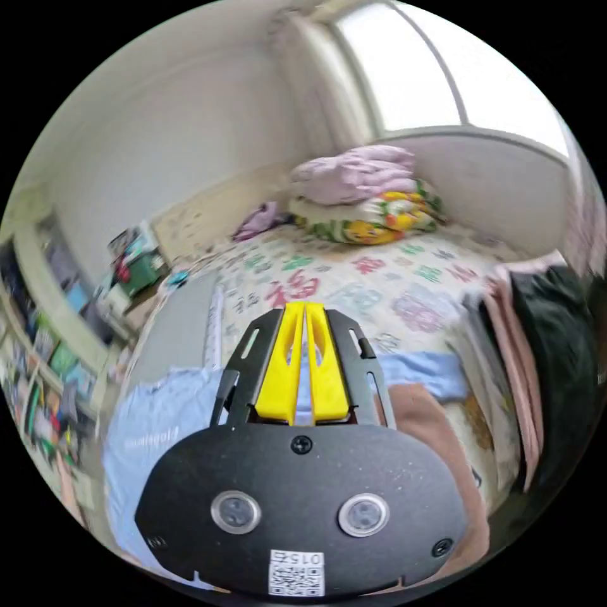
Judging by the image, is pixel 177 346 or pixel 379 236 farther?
pixel 379 236

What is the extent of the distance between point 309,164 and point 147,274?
108.68 inches

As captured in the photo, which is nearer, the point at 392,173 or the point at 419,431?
the point at 419,431

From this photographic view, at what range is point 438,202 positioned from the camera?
1.298 m

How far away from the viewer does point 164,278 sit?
226.0 cm

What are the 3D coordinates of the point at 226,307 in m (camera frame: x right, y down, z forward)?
(-0.525, 0.000, 1.142)

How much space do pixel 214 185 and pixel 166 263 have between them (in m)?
1.515

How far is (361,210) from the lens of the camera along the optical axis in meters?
1.129

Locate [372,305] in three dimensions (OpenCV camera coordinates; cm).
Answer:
(32.3, -0.9, 80.3)

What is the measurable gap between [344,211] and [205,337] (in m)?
1.345

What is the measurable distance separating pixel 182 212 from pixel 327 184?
2.435 m

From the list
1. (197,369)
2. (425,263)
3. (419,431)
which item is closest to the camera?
(419,431)

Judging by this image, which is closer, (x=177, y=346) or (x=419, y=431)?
(x=419, y=431)

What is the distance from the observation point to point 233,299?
1.201m

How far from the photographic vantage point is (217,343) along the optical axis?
87.6 centimetres

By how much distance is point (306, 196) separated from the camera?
1.749m

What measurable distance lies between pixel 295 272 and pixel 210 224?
2.193m

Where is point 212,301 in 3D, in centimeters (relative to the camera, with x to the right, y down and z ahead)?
(-70.5, -4.9, 127.0)

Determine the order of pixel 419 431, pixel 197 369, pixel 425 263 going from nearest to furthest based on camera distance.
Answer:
pixel 419 431
pixel 197 369
pixel 425 263

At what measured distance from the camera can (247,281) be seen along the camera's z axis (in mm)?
1356

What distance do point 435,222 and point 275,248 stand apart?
1604 millimetres

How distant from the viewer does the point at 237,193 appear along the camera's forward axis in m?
2.409

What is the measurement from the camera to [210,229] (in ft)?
8.162
